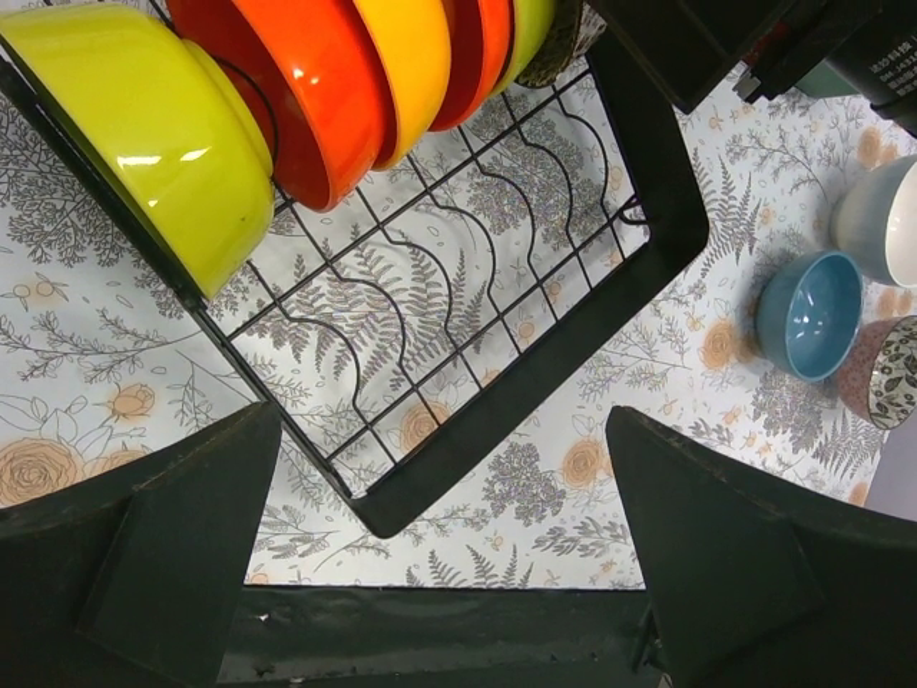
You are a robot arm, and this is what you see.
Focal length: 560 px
Operator: The dish rack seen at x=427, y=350 right of the gripper?
Robot: no
Operator: Would the hand remain short of the dish rack following a 300 mm forward move along its axis?
Robot: no
